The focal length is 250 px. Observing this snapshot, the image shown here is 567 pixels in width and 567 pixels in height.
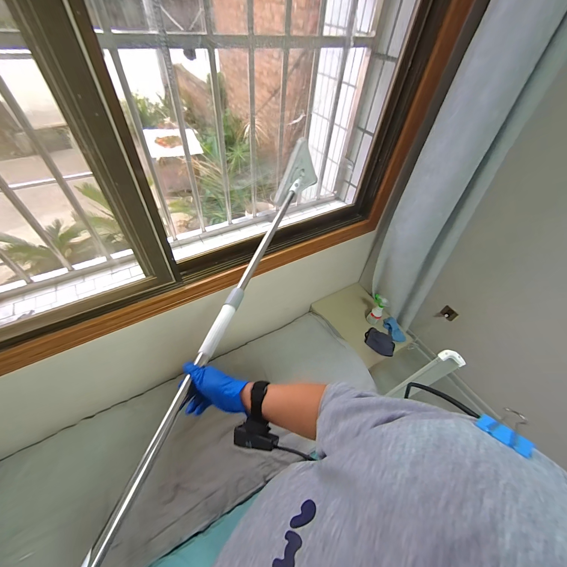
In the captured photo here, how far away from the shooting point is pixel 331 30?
91.8 cm

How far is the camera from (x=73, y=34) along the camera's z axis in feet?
1.377

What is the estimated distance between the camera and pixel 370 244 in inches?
57.54

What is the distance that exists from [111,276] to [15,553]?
920mm

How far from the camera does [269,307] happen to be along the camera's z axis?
1523mm

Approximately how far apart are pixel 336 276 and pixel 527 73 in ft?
3.516

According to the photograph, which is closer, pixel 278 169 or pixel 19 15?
pixel 19 15

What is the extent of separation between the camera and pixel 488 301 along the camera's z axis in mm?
1345

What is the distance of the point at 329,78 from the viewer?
1018 mm

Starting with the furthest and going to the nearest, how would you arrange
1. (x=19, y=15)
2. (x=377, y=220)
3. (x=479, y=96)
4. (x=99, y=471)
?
(x=377, y=220) > (x=99, y=471) > (x=479, y=96) > (x=19, y=15)

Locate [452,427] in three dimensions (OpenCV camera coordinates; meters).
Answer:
(0.131, 0.111, 0.196)

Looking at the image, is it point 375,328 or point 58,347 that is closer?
point 58,347

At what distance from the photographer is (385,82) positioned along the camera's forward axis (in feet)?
3.226

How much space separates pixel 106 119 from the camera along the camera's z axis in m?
0.512

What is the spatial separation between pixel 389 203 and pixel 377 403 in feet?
3.765

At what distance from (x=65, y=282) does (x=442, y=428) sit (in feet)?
3.815

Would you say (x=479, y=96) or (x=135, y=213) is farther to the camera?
(x=479, y=96)

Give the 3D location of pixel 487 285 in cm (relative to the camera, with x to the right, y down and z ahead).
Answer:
(104.2, 1.0, 129.8)

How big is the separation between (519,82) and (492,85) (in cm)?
6.1

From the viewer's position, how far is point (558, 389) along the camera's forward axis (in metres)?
1.257

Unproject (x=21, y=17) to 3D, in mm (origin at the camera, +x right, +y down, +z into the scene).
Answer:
(-413, -420, 402)

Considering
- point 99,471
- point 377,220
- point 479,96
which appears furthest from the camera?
point 377,220

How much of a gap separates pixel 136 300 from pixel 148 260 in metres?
0.183
